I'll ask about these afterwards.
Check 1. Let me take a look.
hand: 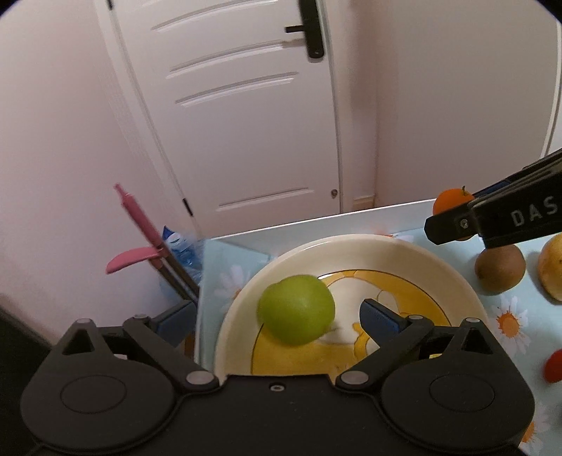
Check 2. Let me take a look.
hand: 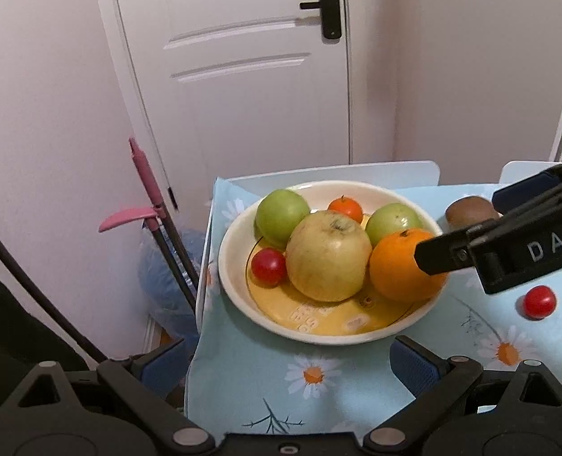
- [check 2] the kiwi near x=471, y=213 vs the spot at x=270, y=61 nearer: the kiwi near x=471, y=213
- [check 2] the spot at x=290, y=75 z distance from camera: 1.12 meters
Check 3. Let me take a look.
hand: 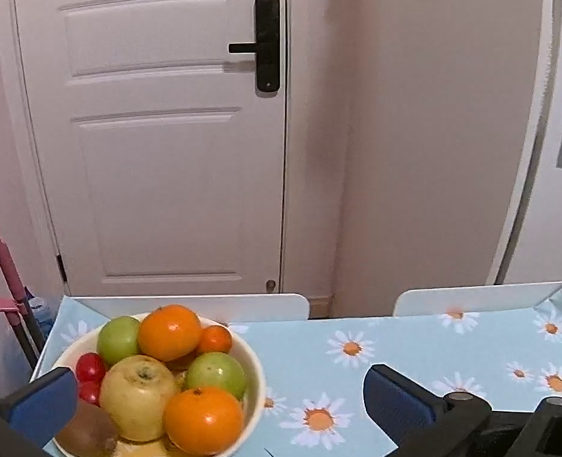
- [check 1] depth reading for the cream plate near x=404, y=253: 0.21 meters
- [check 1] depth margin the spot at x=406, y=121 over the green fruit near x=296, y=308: 0.60 meters
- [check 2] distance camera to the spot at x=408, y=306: 0.24 meters
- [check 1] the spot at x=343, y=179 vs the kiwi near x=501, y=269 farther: the spot at x=343, y=179
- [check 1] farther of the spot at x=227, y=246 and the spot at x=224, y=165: the spot at x=224, y=165
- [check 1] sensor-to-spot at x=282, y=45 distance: 0.77 meters
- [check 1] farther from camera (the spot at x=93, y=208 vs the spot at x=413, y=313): the spot at x=93, y=208
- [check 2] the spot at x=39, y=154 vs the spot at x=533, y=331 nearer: the spot at x=533, y=331
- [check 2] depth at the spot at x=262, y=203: 0.31 meters
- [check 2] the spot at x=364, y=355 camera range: 0.24 meters
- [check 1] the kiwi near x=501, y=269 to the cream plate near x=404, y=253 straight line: 0.10 meters
